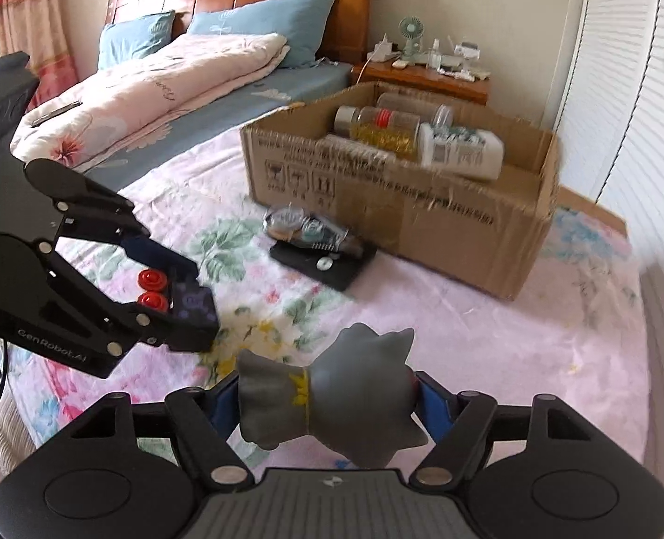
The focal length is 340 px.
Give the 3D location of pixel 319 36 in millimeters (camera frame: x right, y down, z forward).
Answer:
(-45, -862, 1081)

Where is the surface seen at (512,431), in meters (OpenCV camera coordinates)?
(0.049, 0.043, 0.078)

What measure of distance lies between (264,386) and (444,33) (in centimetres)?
151.7

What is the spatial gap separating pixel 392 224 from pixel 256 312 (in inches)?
4.48

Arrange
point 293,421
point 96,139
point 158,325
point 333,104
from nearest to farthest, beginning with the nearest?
point 293,421
point 158,325
point 333,104
point 96,139

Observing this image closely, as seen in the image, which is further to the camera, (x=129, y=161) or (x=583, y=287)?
(x=129, y=161)

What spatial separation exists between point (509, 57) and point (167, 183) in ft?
4.57

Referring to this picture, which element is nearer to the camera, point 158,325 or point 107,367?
point 107,367

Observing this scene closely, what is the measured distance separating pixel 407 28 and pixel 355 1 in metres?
0.22

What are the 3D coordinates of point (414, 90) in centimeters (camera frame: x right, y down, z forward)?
(10.6, -23.2, 40.1)

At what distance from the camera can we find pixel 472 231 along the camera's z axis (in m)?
0.21

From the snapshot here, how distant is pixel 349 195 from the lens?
0.25 m

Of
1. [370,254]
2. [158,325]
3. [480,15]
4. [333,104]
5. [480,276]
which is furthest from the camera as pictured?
[480,15]

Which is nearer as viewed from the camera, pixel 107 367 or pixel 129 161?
pixel 107 367

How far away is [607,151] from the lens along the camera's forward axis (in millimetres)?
605

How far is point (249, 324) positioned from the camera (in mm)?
222

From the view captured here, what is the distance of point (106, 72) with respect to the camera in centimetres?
83.1

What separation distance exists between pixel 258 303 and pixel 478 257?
0.500 feet

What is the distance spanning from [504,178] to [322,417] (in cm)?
34.4

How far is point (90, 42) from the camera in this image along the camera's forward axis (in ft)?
5.99

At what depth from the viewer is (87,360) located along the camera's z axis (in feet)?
0.38

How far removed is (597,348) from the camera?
0.656ft

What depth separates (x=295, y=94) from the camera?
2.899ft
